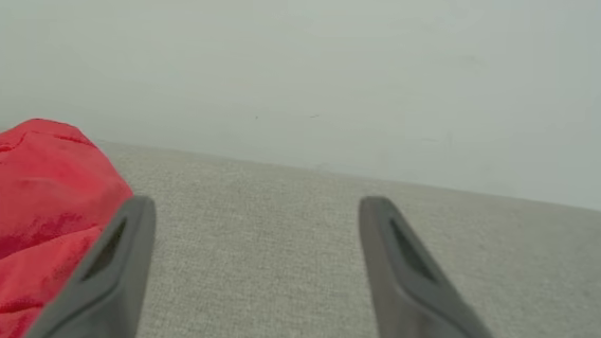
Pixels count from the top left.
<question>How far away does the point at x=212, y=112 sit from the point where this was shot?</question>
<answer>647 mm from the camera.</answer>
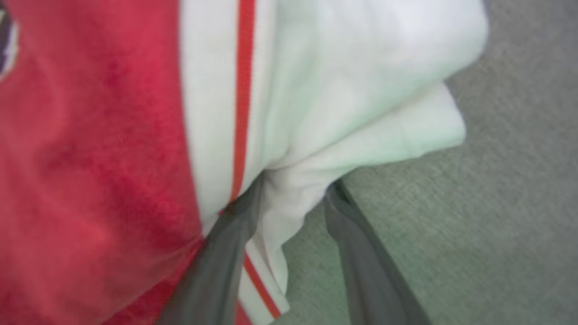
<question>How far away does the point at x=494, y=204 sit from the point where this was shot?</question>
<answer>80 mm from the camera.</answer>
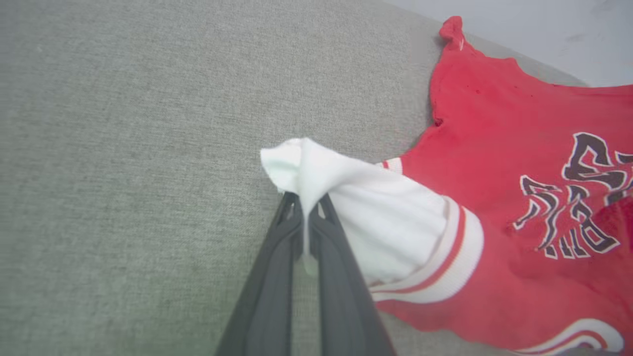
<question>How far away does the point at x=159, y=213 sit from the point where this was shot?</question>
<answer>123 mm from the camera.</answer>
